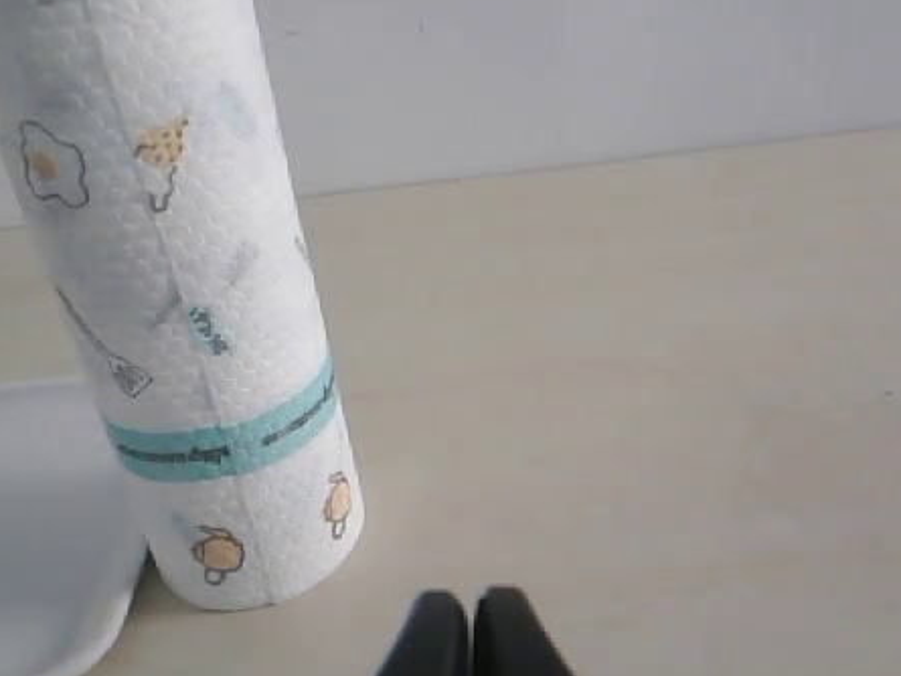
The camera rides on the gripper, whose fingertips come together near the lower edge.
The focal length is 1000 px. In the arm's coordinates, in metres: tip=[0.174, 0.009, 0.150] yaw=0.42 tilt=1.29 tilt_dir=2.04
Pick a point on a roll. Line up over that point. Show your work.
Roll: at (167, 276)
Going straight down, the gripper lands: below the image
Offset right in the image ≈ -0.097 m
Offset up in the image ≈ 0.182 m
Image right, in the arm's axes = (cos(yaw), sin(yaw)) = (cos(0.42), sin(0.42)) = (0.913, 0.408)
Image up, in the arm's axes = (-sin(yaw), cos(yaw)) = (-0.408, 0.913)
Move = offset right × image right + offset up × image up = -0.097 × (0.913, 0.408) + 0.182 × (-0.408, 0.913) = (-0.163, 0.127) m
Target = tip + move = (0.174, 0.009) + (-0.163, 0.127) = (0.011, 0.136) m
Length of the move = √((-0.163)² + 0.127²) = 0.207 m
Lined up already (within 0.02 m)? 0.207 ≥ 0.02, so no
